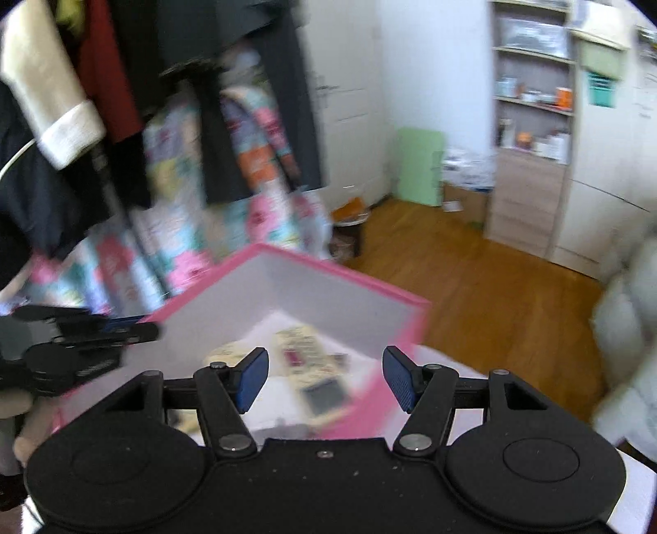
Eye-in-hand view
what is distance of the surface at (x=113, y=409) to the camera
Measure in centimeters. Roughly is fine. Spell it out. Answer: seven centimetres
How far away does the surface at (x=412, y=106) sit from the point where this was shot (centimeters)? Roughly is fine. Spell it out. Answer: one hundred ninety centimetres
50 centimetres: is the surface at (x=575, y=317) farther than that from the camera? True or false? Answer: true
